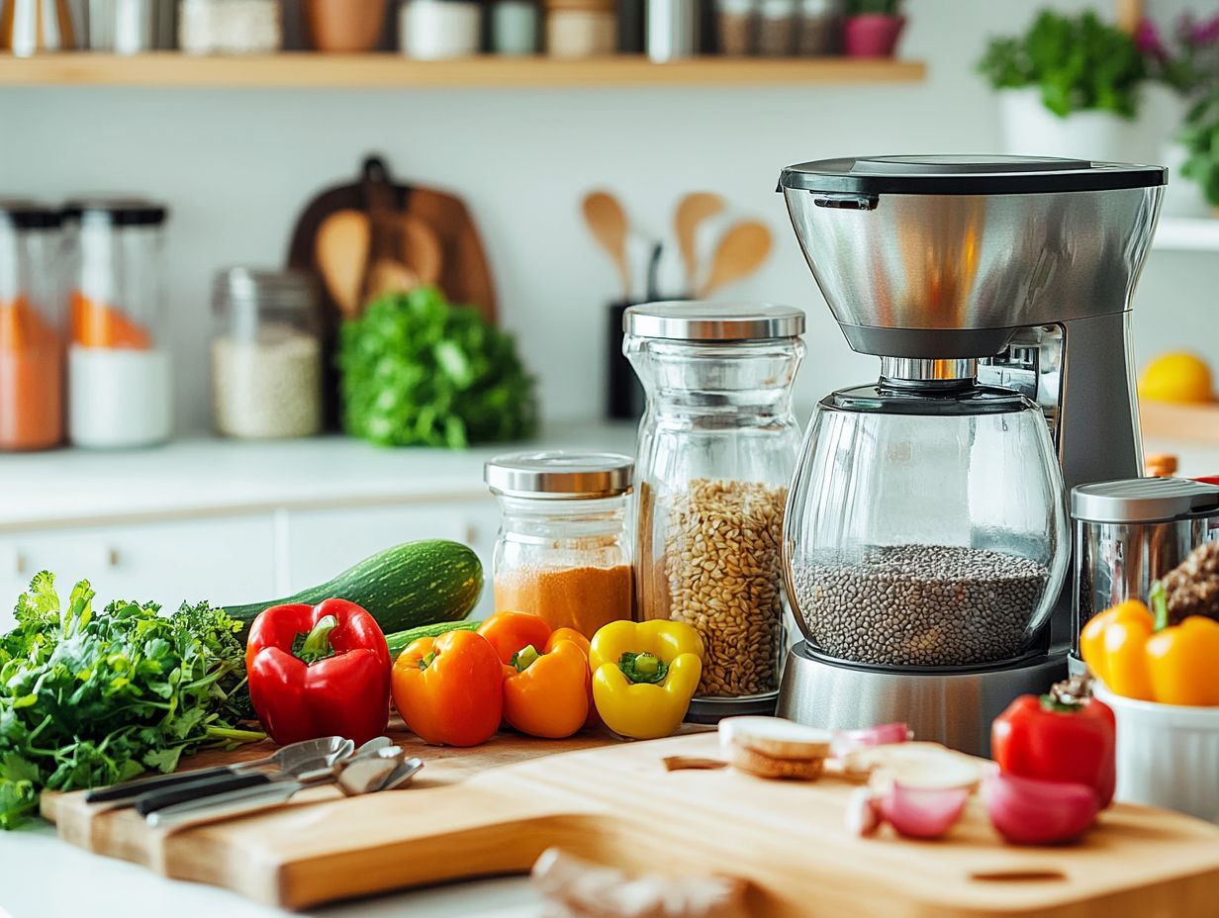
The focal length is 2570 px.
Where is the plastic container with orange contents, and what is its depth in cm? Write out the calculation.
Position in the image: (117, 325)
Opposite edges: (115, 199), (120, 445)
Size in the image = sqrt((120 - 115)**2 + (445 - 199)**2) = 246 px
Real size ~ 24.4 cm
Distance = focal length * real size / size in the image = 2570 * 24.4 / 246 = 254.9 cm
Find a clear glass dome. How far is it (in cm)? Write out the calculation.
Position in the image: (925, 527)
Opposite edges: (870, 664), (982, 388)
Size in the image = sqrt((982 - 870)**2 + (664 - 388)**2) = 298 px
Real size ~ 16.4 cm
Distance = focal length * real size / size in the image = 2570 * 16.4 / 298 = 141.4 cm
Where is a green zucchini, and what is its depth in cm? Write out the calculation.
Position in the image: (395, 588)
Opposite edges: (225, 609), (481, 573)
Size in the image = sqrt((481 - 225)**2 + (609 - 573)**2) = 259 px
Real size ~ 16.4 cm
Distance = focal length * real size / size in the image = 2570 * 16.4 / 259 = 162.7 cm
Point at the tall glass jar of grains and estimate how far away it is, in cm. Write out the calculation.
Position in the image: (718, 486)
Opposite edges: (707, 303), (725, 716)
Size in the image = sqrt((725 - 707)**2 + (716 - 303)**2) = 413 px
Real size ~ 24.1 cm
Distance = focal length * real size / size in the image = 2570 * 24.1 / 413 = 150.0 cm
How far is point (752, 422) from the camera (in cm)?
150.4
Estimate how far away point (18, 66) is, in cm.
239.8
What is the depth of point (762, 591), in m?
1.487
